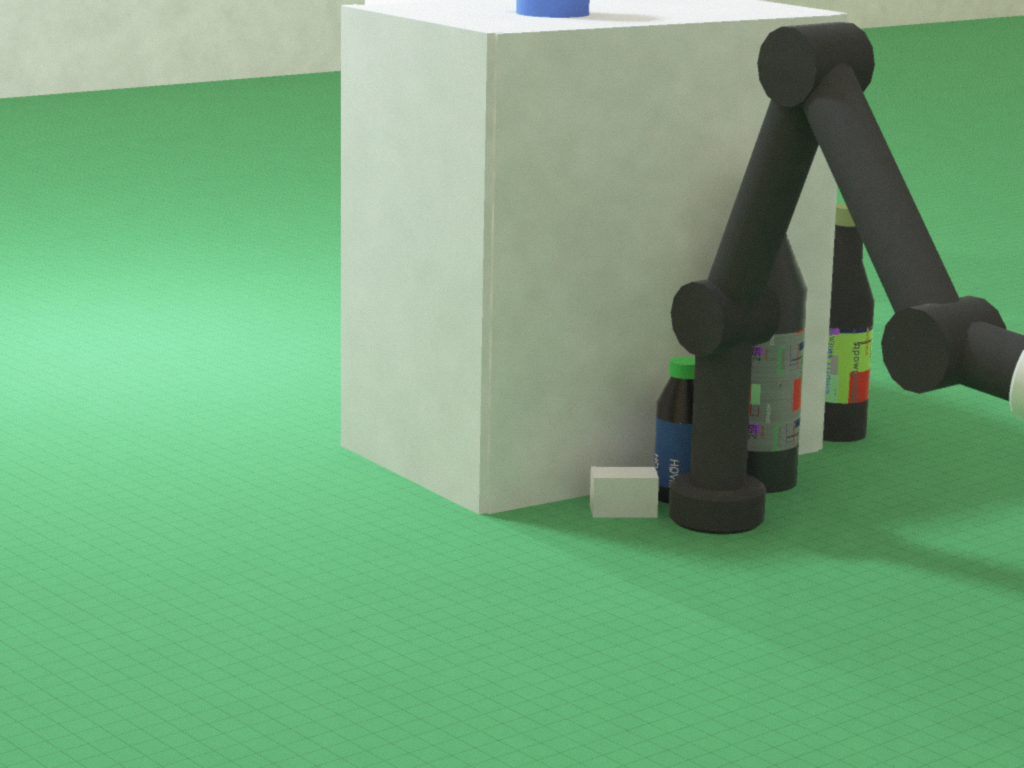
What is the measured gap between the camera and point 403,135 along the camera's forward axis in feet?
6.72

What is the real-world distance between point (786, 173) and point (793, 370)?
0.26m

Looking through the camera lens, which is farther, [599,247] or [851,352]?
[851,352]

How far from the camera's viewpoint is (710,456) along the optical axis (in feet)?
6.51

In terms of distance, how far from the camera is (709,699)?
1632mm

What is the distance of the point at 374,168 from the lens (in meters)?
2.10

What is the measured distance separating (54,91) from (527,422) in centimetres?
271.5

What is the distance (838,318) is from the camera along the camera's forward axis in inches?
88.02

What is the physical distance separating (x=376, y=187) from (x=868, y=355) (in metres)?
0.52

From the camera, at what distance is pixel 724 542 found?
1.97 meters

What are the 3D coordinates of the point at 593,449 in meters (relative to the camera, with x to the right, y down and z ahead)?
(0.074, 0.059, 2.077)

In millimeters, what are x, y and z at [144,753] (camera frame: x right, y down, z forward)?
(-244, 246, 1524)

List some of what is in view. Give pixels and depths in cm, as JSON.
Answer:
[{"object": "block", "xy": [624, 492], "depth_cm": 202.0}]

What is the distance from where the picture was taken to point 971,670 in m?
1.70

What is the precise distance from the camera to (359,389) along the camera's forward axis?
85.66 inches

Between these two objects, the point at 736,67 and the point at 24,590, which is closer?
the point at 24,590

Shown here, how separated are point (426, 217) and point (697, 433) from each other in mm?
308

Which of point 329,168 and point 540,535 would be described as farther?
point 329,168
